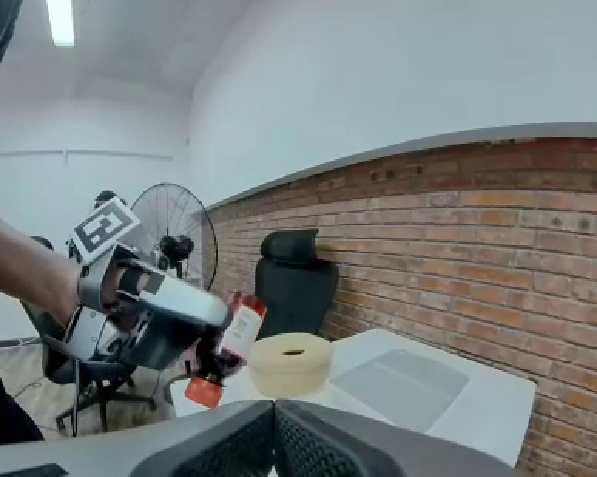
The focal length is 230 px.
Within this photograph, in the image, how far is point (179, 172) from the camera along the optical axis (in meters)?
2.81

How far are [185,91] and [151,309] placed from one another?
3.70 metres

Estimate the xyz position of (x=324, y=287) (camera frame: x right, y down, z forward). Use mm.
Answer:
(120, 217, 1023)

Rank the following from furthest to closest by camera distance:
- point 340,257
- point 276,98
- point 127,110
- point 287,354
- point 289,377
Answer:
point 127,110
point 276,98
point 340,257
point 287,354
point 289,377

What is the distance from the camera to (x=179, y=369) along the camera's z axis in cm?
165.5

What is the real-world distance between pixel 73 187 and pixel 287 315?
2.81 metres

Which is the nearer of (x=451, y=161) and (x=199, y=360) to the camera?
(x=199, y=360)

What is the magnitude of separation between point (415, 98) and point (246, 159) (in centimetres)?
116.9

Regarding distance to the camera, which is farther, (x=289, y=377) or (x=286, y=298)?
(x=286, y=298)

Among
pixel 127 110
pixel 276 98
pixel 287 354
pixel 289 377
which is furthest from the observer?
pixel 127 110

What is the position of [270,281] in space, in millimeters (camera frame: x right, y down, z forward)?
(-149, 232, 1236)

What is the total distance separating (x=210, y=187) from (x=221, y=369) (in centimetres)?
223.4

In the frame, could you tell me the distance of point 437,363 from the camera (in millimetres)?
449

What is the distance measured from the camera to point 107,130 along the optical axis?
87.75 inches

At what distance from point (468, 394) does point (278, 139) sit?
1400 millimetres

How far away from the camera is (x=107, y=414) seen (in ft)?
3.12

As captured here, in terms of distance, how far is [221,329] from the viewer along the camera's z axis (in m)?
0.18

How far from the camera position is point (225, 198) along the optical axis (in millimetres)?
1865

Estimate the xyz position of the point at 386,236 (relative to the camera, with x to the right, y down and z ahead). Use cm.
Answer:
(36.2, -1.3, 95.2)

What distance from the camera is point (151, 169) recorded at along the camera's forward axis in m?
2.58

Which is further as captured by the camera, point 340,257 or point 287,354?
point 340,257

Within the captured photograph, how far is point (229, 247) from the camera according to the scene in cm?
216.1

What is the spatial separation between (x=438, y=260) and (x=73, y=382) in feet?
5.96
